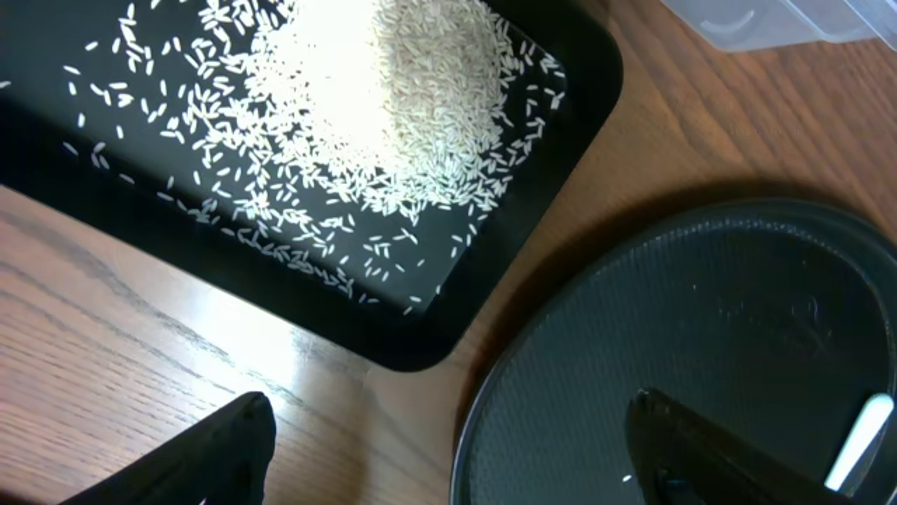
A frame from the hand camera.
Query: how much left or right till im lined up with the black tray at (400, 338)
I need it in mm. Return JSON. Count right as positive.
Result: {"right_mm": -28}
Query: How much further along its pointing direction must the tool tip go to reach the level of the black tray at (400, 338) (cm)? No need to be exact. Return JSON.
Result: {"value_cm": 13}
